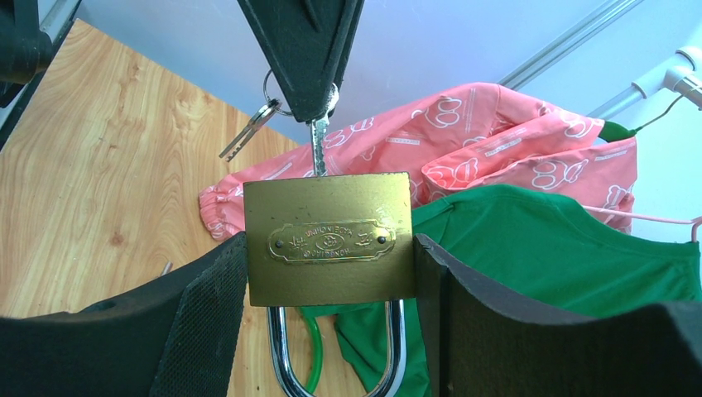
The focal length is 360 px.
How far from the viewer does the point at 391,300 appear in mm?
138

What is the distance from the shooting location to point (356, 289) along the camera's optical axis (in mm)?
137

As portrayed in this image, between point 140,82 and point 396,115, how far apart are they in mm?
404

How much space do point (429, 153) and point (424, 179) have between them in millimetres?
38

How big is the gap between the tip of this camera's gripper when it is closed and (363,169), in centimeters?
29.6

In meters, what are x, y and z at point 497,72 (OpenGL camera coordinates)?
(0.340, 0.281, -0.802)

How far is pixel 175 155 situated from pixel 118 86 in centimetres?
12.5

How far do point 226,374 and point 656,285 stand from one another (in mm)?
491

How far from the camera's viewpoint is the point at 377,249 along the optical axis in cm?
13.7

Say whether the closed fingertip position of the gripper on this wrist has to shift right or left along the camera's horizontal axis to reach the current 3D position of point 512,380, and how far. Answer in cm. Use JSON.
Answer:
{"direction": "right", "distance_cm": 3.4}

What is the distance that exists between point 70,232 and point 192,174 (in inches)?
7.09

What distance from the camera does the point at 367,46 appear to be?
0.688m

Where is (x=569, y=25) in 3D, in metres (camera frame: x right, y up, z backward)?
(0.469, 0.362, -0.746)

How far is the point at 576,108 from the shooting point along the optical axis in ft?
2.477

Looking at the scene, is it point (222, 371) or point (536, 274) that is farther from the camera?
point (536, 274)

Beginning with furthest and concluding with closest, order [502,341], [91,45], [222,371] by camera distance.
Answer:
[91,45] > [222,371] > [502,341]

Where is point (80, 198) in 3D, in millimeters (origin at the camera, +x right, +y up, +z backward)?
(-284, -2, -375)

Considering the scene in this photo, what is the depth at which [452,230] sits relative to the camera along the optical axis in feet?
1.206

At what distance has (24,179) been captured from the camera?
0.346 m

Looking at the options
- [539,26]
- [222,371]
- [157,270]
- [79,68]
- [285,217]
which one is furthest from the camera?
[539,26]

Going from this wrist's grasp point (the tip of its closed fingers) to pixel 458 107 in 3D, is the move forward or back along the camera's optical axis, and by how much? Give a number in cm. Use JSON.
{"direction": "forward", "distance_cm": 23.5}

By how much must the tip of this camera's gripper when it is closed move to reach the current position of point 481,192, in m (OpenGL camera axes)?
(0.133, 0.023, -0.190)

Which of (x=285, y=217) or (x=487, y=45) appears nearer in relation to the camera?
(x=285, y=217)

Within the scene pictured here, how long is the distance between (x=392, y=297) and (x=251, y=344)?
35.2 centimetres

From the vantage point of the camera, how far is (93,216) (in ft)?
1.229

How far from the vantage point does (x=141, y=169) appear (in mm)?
451

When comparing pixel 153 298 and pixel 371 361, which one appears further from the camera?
pixel 371 361
